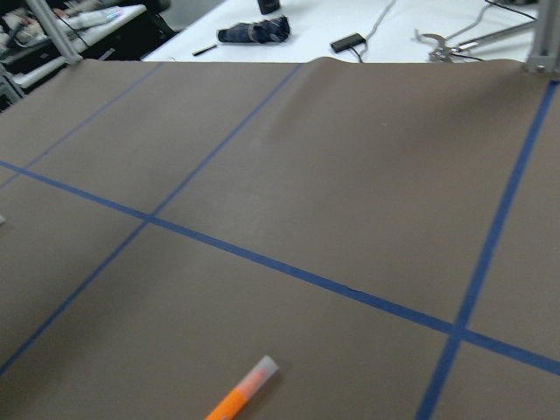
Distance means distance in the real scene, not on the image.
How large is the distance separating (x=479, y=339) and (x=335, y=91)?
40.6cm

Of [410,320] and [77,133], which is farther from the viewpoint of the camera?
[77,133]

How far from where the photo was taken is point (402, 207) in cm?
41.8

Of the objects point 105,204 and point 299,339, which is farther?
point 105,204

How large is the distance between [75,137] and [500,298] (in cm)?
73.8

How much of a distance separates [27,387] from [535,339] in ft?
1.53

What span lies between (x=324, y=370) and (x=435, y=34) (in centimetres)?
73.3

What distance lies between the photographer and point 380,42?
87.1 cm

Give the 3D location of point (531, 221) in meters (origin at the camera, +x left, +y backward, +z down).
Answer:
(-0.227, -0.363, 0.012)

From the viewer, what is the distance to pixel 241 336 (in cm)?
37.4

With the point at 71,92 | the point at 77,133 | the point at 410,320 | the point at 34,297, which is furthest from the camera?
the point at 71,92

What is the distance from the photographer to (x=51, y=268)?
0.52 metres

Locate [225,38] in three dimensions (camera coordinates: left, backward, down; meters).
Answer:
(0.151, -1.110, -0.469)

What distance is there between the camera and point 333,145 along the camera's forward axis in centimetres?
51.8

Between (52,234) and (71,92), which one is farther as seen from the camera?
(71,92)

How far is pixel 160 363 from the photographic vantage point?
380mm

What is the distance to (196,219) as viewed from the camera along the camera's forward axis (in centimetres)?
50.2

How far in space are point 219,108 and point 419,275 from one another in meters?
0.45

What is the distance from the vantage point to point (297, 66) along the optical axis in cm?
69.0

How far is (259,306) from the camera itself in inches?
15.32

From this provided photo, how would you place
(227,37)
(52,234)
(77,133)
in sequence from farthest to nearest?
(227,37) → (77,133) → (52,234)

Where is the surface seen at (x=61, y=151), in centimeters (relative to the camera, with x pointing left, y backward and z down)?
(39.8, -73.5, -10.3)

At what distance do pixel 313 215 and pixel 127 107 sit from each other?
1.690ft
